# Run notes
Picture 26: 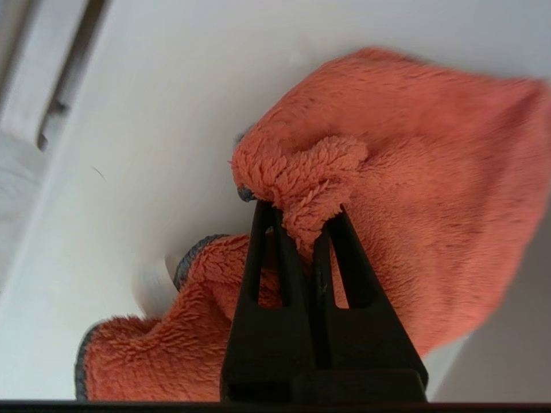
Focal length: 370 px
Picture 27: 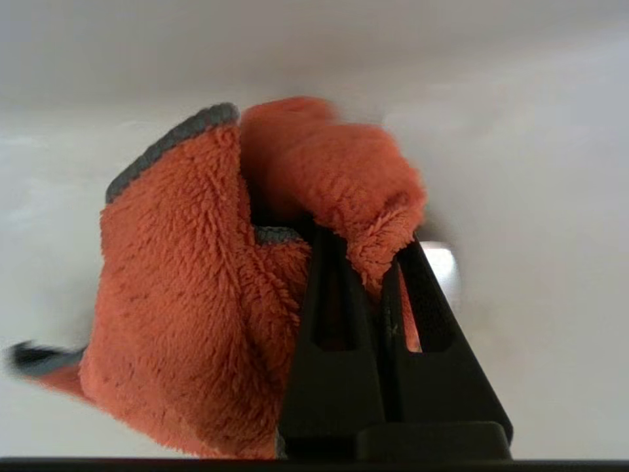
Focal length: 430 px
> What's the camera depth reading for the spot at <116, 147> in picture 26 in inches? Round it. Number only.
6
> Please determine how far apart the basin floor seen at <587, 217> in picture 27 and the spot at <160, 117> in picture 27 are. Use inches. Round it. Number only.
7
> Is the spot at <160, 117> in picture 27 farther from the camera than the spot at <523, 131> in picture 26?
Yes.
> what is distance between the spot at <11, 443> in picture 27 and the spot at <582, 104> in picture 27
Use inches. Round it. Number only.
11
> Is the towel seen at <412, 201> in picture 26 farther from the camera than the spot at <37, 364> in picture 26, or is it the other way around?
spot at <37, 364> in picture 26
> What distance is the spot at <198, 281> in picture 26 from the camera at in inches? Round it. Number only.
5
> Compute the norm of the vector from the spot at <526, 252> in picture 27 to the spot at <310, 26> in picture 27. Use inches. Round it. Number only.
5
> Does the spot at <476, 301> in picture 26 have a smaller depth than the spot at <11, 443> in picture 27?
Yes.
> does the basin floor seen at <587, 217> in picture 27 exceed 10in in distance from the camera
No.
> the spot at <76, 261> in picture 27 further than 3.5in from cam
Yes.
